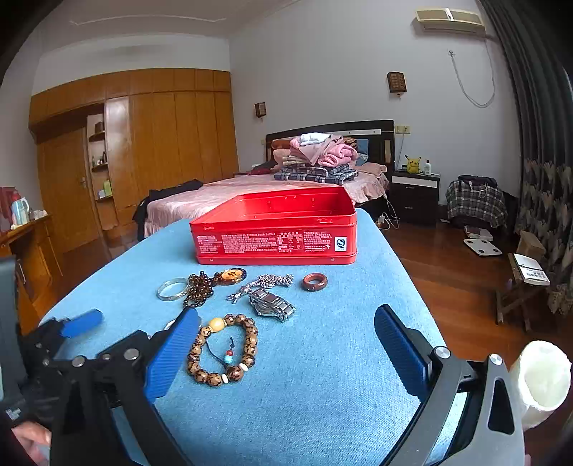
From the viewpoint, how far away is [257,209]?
519mm

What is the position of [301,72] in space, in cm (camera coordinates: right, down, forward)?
(20.1, -239.0, 238.1)

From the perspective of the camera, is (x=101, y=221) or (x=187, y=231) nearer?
(x=187, y=231)

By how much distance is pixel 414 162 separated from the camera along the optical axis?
169.4cm

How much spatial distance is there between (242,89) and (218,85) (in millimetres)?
467

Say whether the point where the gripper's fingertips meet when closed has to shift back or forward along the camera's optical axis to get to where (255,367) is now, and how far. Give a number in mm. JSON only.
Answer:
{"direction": "forward", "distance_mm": 23}

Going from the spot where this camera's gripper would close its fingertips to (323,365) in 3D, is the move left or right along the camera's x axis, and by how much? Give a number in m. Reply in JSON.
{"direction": "right", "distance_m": 0.027}

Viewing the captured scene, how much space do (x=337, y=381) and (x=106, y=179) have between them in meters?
3.573

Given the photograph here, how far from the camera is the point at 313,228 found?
0.913 ft

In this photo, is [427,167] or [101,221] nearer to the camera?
[427,167]

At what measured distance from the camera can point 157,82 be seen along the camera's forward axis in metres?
2.285

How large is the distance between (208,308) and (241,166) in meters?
4.024

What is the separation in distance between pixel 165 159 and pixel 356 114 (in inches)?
109.30

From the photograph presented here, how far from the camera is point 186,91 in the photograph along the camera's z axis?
2.721m

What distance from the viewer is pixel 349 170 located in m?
1.510

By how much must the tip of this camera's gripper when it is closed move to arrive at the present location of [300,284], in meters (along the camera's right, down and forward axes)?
(0.015, 0.011, 0.130)

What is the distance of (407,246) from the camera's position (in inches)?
57.44

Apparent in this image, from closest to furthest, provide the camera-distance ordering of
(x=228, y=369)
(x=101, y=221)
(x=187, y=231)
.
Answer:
1. (x=228, y=369)
2. (x=187, y=231)
3. (x=101, y=221)

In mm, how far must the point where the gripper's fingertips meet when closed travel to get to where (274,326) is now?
80

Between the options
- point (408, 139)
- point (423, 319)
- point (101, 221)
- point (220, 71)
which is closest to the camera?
point (423, 319)

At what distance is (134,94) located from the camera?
2090mm

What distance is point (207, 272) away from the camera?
12.03 inches

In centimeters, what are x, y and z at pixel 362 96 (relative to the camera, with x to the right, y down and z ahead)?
(88.4, -172.9, 204.0)

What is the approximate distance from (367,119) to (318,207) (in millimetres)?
2293

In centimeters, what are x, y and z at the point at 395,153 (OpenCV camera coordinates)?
(120.7, -100.4, 207.9)

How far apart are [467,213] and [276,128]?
281.1 centimetres

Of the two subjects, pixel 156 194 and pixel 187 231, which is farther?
pixel 156 194
